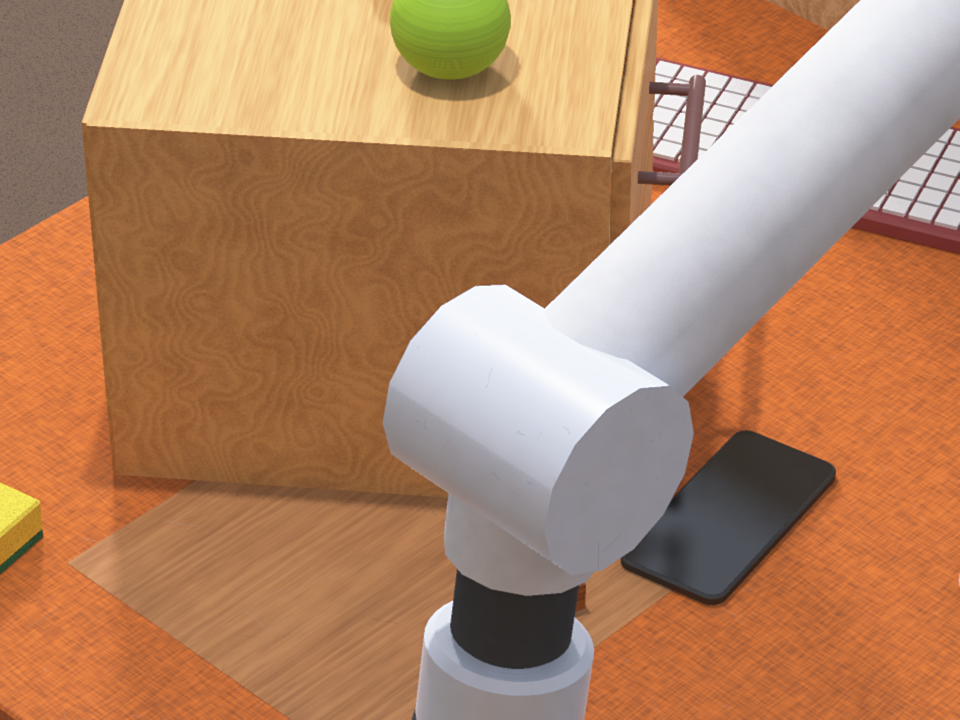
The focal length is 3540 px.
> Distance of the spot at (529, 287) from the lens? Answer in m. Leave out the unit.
2.13
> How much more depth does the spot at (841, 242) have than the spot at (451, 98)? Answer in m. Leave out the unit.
0.34
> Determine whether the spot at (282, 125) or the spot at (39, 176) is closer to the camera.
spot at (282, 125)
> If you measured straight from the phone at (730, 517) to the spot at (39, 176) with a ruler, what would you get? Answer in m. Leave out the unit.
1.65
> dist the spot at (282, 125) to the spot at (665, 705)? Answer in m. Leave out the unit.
0.41
